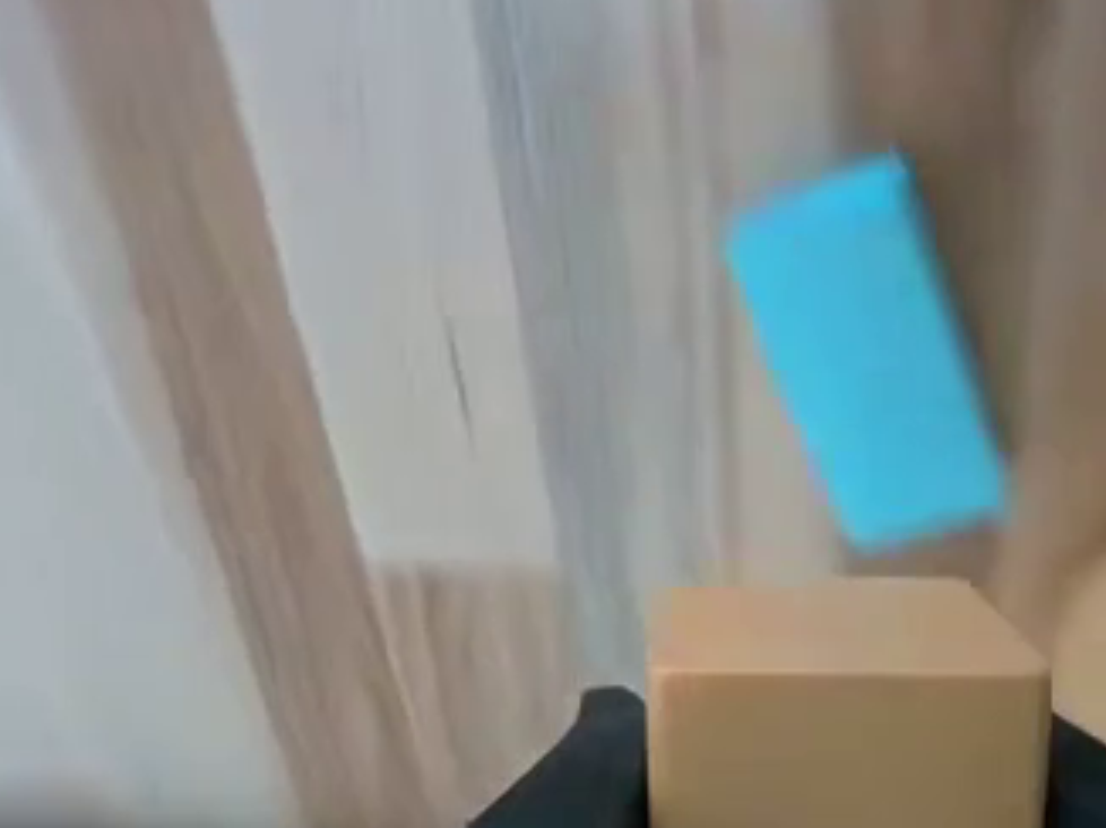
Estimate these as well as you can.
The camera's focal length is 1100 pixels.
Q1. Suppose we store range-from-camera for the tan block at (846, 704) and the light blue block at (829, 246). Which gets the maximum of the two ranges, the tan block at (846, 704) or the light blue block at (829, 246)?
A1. the light blue block

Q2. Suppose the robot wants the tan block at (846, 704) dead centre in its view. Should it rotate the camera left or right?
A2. right

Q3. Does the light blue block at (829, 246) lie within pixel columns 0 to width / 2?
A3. no

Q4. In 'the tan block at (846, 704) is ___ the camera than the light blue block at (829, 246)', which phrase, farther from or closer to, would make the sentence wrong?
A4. farther from

